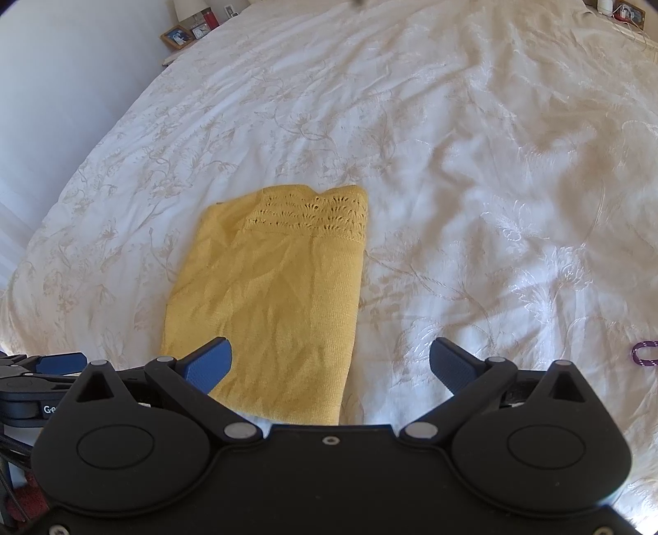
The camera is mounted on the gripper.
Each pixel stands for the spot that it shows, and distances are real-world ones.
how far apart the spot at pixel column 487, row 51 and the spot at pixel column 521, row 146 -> 12.4 inches
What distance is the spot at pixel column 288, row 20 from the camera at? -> 29.2 inches
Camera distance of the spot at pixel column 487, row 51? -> 17.3 inches
